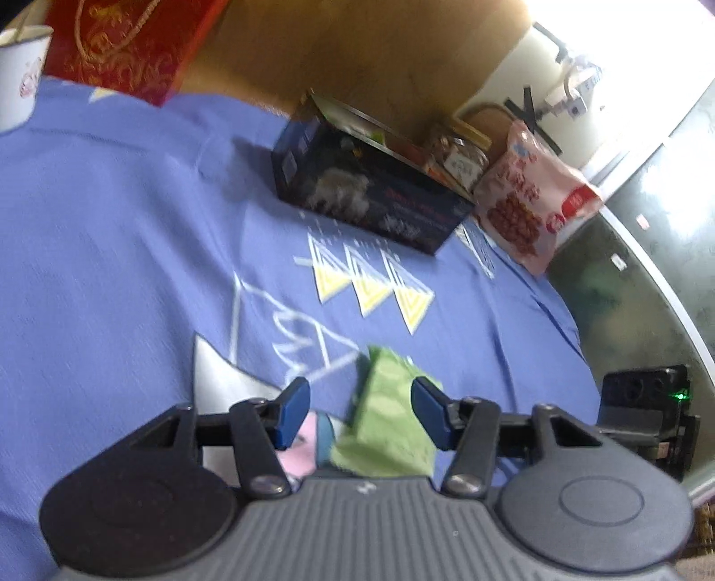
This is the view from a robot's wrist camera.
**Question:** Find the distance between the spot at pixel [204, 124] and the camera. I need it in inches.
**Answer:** 10.4 in

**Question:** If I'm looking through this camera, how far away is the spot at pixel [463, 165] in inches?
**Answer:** 18.2 in

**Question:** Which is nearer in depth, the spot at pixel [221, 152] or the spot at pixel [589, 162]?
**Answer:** the spot at pixel [221, 152]

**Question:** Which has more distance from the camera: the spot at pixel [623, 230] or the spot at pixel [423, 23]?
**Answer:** the spot at pixel [623, 230]

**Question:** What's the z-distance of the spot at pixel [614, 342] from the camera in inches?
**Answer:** 22.0 in

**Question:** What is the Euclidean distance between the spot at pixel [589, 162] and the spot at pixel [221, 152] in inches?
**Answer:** 32.0 in

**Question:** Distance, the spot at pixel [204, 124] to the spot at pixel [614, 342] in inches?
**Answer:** 31.3 in

